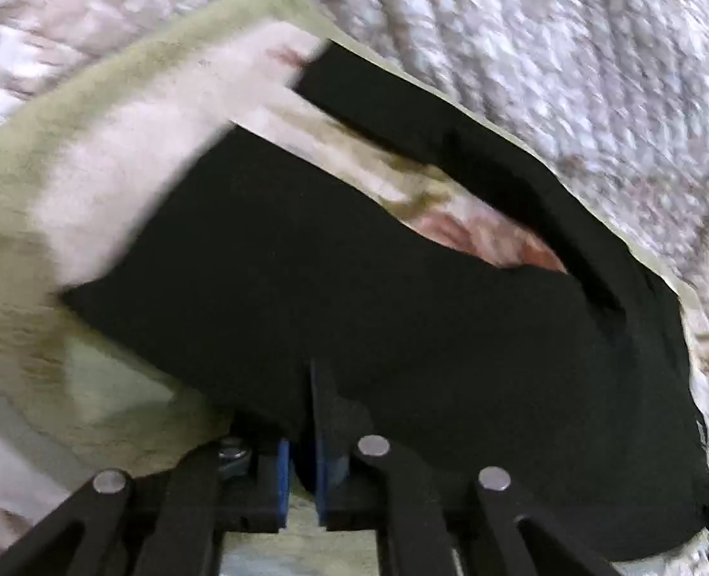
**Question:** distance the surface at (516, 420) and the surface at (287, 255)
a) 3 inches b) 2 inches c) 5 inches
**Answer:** c

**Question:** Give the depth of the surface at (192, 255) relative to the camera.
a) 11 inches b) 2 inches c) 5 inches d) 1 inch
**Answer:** c

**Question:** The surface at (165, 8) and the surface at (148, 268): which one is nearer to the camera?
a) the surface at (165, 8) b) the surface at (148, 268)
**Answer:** b

